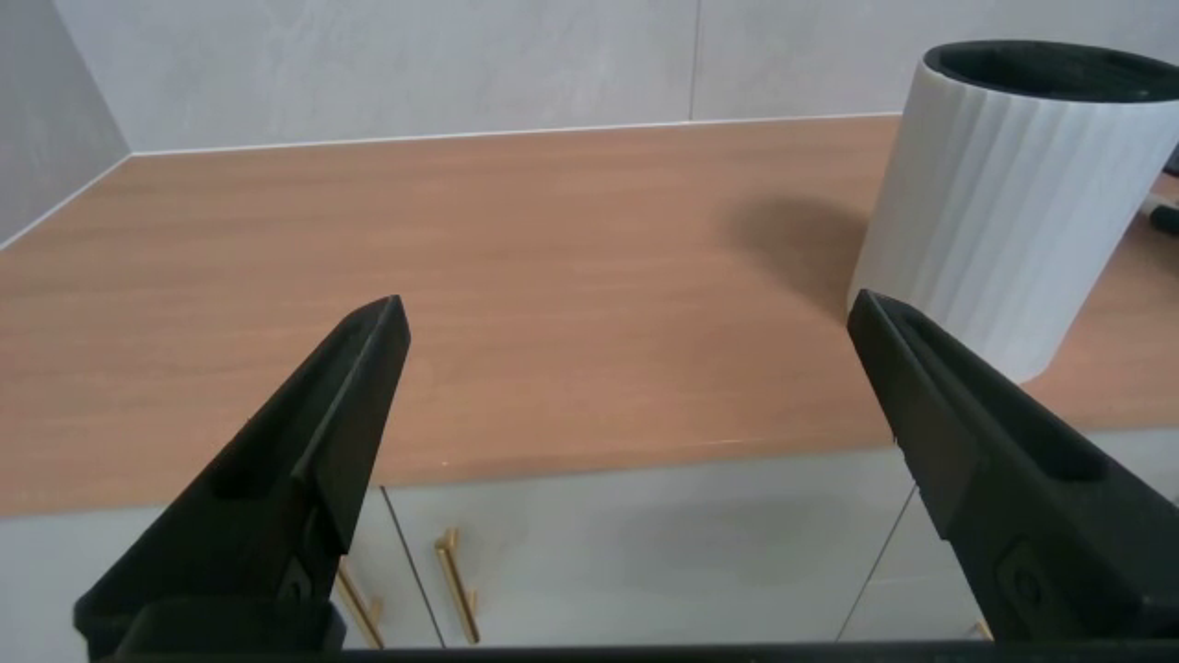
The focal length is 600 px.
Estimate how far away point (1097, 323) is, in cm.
49.4
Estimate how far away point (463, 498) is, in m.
0.397
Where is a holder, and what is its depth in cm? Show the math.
Pixel: (1014, 194)
Edge pixels: (899, 128), (1121, 236)
Size in the image = √((1121 - 899)² + (236 - 128)²) = 247 px
Physical size ≈ 14.8 cm
Distance = focal length × physical size / size in the image = 600 × 14.8 / 247 = 36.0 cm
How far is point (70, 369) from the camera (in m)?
0.453
